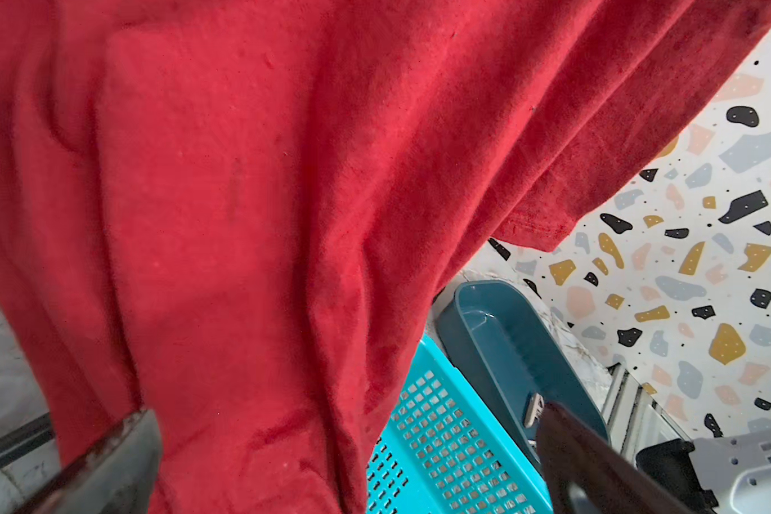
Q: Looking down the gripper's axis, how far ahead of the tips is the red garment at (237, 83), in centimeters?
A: 8.4
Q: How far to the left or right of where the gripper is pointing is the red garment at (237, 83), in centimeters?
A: 4.2 to the left
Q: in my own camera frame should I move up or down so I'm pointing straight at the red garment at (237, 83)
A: up
